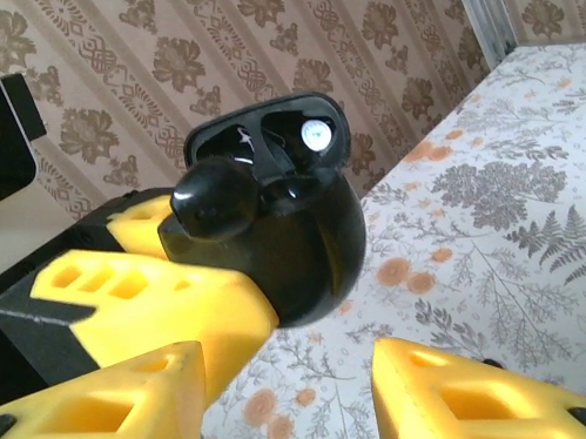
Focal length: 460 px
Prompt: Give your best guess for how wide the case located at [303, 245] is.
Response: 4.6 centimeters

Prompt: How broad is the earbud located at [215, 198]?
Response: 1.6 centimeters

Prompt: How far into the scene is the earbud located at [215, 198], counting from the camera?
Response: 8.1 centimeters

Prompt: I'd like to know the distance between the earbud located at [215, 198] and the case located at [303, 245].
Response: 1.9 centimeters

